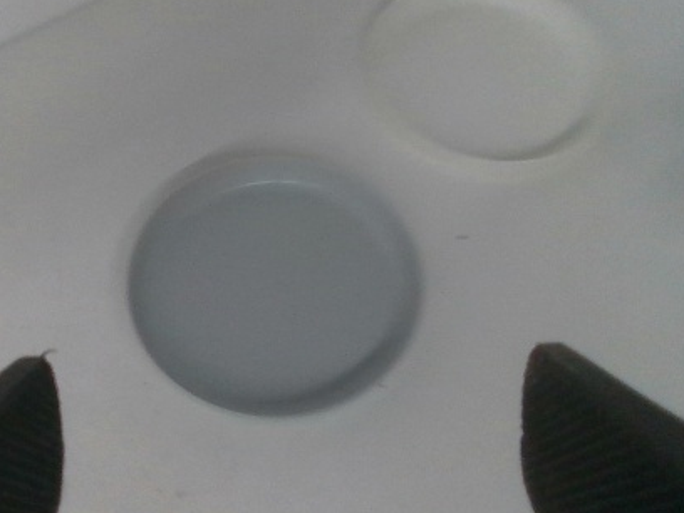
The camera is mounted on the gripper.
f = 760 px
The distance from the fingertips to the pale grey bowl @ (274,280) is 382 mm.
